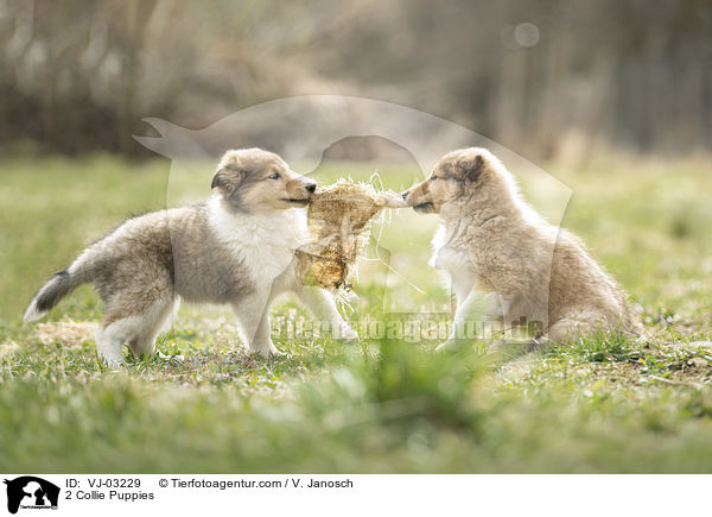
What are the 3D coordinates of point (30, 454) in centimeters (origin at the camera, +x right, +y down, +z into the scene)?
(-145, 87, 320)

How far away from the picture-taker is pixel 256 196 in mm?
5098

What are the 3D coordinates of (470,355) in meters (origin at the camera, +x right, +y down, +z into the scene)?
(0.63, 0.54, 3.96)

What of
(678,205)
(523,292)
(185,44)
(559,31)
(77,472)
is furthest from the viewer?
(559,31)

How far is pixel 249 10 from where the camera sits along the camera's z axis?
1930 centimetres

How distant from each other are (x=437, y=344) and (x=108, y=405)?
8.00ft

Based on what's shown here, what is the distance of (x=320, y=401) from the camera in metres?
3.29

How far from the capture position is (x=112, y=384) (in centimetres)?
394

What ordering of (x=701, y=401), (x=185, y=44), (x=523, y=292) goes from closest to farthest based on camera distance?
(x=701, y=401) → (x=523, y=292) → (x=185, y=44)

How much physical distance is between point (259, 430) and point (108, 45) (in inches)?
664

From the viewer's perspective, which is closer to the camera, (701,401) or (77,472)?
(77,472)

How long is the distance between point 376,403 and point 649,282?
19.4ft

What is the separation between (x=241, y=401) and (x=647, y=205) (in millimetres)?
10742

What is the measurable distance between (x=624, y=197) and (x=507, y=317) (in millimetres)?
9257

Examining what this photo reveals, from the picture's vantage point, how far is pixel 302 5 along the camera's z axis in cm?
2052

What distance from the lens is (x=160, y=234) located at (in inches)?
208

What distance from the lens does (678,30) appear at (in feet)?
69.3

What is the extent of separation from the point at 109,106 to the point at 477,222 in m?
15.0

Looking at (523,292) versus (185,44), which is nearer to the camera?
(523,292)

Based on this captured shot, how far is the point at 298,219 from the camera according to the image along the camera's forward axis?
5.28 metres

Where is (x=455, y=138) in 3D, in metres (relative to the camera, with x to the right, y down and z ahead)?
(1.51, -1.82, 10.90)

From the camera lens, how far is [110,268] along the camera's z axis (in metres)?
5.20

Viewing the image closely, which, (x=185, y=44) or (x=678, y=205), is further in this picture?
(x=185, y=44)
